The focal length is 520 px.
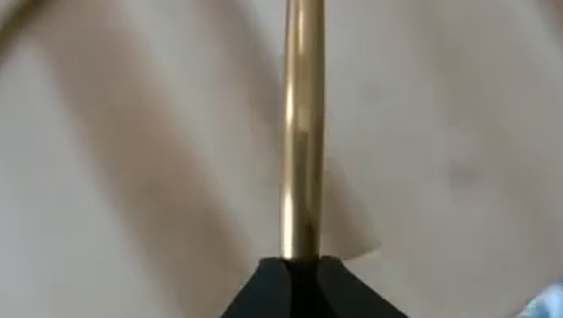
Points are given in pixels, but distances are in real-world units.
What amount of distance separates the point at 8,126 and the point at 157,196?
0.248 ft

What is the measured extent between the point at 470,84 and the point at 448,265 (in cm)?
6.4

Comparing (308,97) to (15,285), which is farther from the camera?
(15,285)

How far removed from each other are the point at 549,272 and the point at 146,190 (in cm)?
14.9

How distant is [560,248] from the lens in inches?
6.94

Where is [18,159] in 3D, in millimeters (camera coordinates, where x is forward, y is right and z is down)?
(217, -112, 0)

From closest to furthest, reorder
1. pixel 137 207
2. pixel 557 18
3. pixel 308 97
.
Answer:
pixel 308 97 → pixel 557 18 → pixel 137 207

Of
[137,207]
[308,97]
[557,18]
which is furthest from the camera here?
[137,207]

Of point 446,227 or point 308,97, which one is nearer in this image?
point 308,97

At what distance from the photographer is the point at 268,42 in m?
0.200

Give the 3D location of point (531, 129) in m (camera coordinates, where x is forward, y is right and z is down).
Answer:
(0.181, 0.085, -0.010)

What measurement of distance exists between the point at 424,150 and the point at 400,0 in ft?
0.179

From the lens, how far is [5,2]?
0.223 m

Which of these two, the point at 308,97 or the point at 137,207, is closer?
the point at 308,97

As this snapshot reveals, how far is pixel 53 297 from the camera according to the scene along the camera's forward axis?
0.685 feet

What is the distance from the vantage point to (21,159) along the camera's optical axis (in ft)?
0.709

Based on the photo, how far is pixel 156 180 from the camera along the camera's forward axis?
204mm

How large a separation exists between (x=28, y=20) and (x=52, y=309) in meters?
0.123

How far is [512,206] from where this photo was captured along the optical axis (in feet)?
0.591

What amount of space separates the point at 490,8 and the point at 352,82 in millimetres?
53

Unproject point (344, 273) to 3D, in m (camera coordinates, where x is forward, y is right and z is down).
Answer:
(0.096, 0.011, 0.021)

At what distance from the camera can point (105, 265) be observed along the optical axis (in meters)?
0.206

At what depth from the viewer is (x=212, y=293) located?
19.7cm
